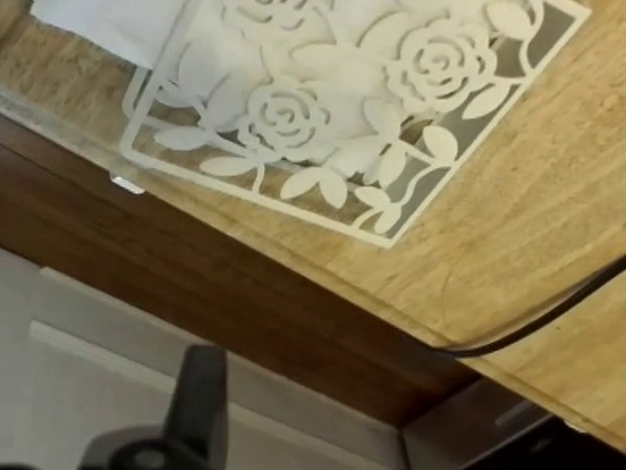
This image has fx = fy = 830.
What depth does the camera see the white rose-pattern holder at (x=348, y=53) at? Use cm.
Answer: 36.6 cm.
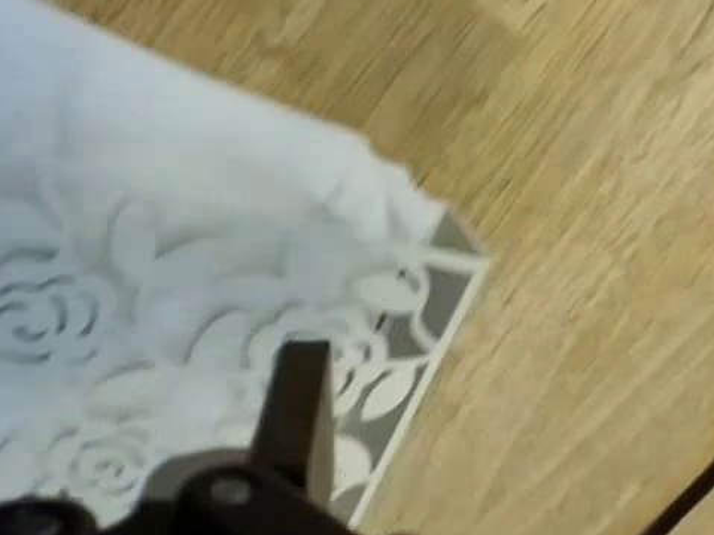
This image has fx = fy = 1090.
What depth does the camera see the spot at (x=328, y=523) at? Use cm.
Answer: 11.1 cm.
